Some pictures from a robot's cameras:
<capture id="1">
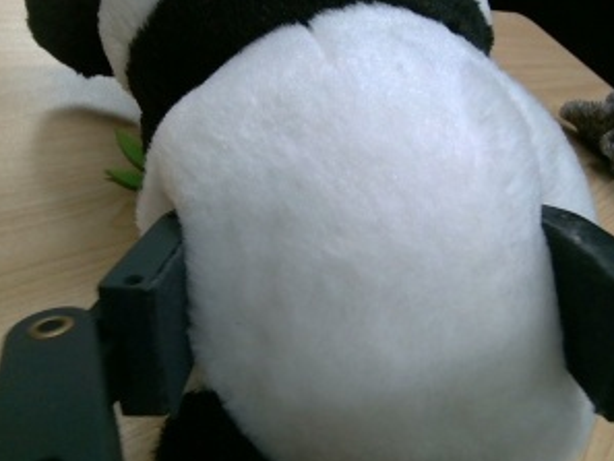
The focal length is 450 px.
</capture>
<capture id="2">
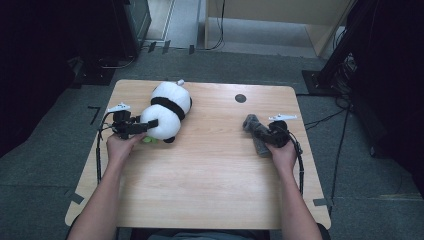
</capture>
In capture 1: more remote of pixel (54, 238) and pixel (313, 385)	pixel (54, 238)
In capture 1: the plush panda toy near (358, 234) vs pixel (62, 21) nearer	plush panda toy near (358, 234)
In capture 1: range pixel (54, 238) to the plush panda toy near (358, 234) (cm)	13
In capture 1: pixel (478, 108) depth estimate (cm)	9
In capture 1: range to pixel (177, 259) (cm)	8
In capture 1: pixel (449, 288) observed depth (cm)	7
